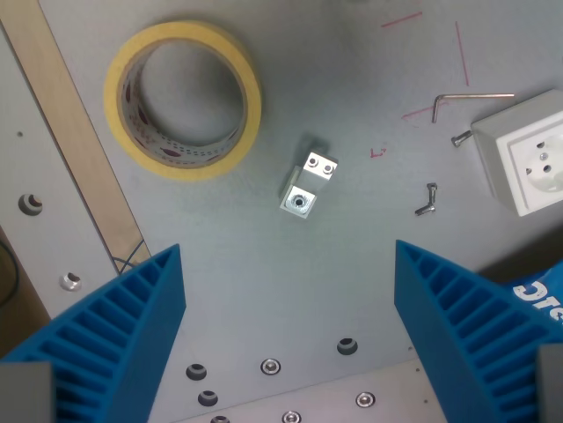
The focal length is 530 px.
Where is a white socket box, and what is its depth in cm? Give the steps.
Position in the image: (526, 161)
Edge pixels: (514, 106), (550, 205)
Apparent size = √((550 - 514)² + (205 - 106)²) = 105 px
Real size ≈ 7.6 cm
Distance from the camera = focal length × real size / apparent size = 530 × 7.6 / 105 = 38.4 cm
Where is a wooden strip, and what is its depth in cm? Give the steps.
Position in the image: (75, 123)
Edge pixels: (54, 139), (91, 123)
Apparent size = √((91 - 54)² + (139 - 123)²) = 40 px
Real size ≈ 3.1 cm
Distance from the camera = focal length × real size / apparent size = 530 × 3.1 / 40 = 41.1 cm
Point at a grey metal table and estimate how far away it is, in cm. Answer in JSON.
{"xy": [289, 107], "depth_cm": 39.2}
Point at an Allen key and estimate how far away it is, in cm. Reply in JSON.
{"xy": [465, 96], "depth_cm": 39.1}
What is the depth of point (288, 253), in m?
0.439
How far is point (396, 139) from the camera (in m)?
0.403
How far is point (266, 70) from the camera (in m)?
0.381
